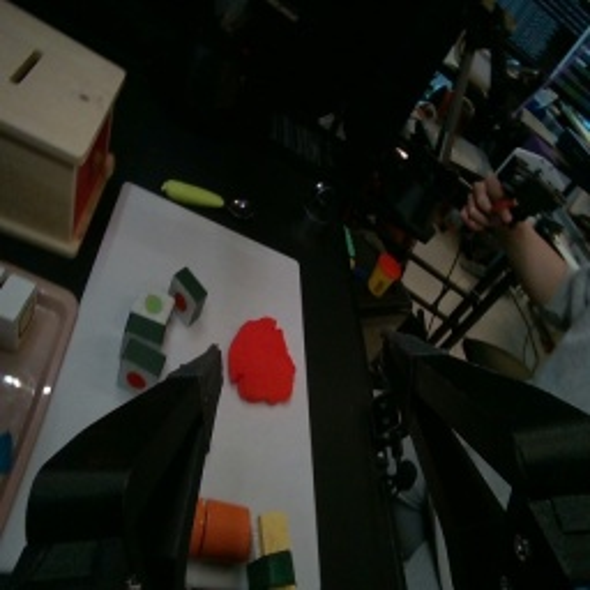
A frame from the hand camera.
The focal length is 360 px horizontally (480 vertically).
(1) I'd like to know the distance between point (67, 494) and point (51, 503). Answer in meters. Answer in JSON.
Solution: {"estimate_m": 0.003}
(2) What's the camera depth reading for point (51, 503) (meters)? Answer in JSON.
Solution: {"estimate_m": 0.069}
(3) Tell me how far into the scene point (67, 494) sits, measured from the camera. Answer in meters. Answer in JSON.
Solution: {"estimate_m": 0.069}
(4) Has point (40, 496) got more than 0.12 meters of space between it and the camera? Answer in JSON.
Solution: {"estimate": false}
